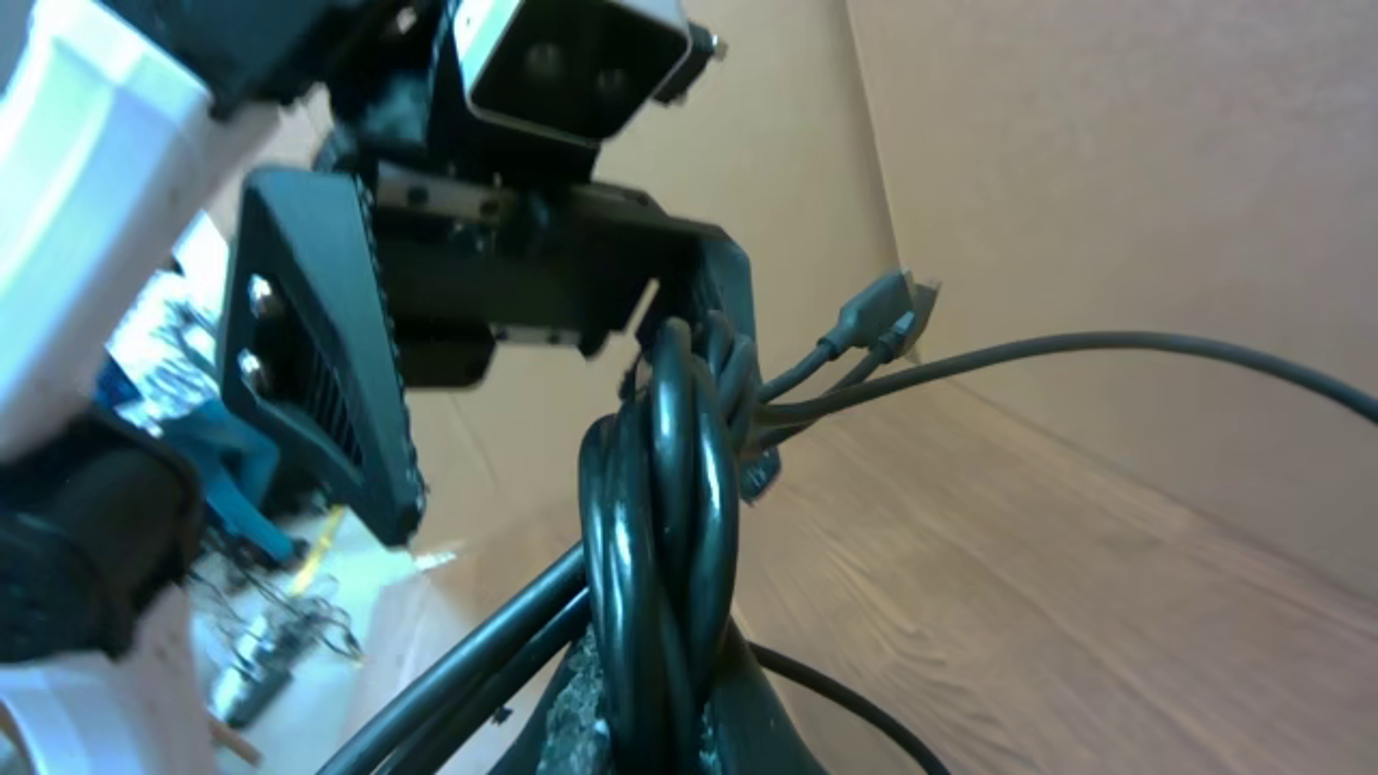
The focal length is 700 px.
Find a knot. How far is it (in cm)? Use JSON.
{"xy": [657, 453], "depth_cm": 8.4}
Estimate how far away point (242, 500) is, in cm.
312.2
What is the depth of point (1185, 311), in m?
0.519
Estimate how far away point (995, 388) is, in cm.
81.7
